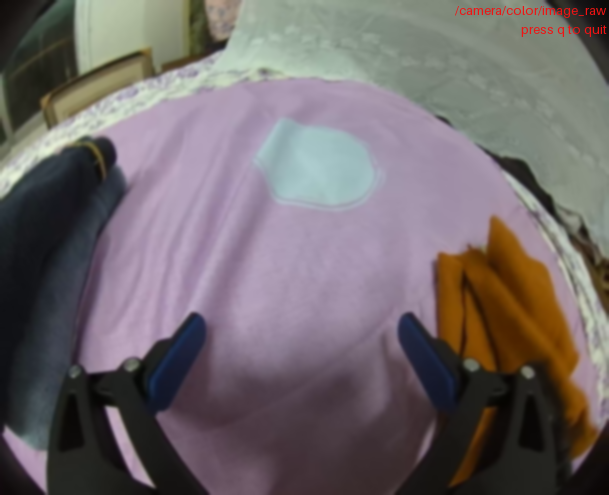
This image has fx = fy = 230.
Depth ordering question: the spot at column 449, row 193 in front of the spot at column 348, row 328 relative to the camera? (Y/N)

N

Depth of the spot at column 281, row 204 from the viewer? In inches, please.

7.7

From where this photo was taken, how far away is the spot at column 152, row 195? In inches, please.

7.3

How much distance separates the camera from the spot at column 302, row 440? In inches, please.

3.9

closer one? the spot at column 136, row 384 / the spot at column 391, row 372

spot at column 136, row 384

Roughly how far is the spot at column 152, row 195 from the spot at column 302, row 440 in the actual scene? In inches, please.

9.0

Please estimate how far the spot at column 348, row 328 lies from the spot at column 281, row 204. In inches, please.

4.5

